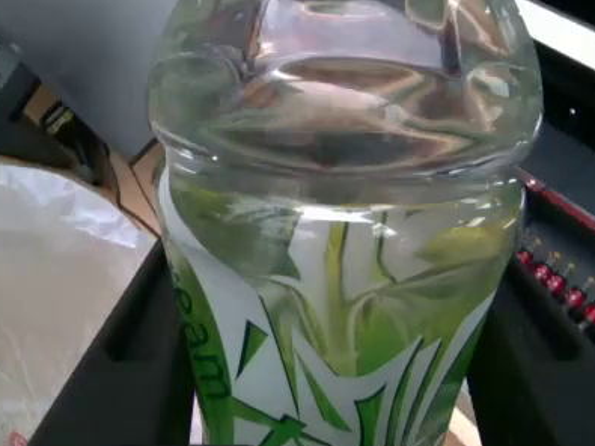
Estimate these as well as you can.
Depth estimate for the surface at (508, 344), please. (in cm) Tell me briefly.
It's about 8.5 cm away.
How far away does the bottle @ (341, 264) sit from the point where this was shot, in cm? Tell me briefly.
Looks like 7.3 cm.
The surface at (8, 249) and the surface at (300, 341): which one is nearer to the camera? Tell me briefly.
The surface at (300, 341), by the look of it.
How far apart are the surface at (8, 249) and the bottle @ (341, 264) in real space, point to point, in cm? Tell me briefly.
Best guess: 38.2 cm.
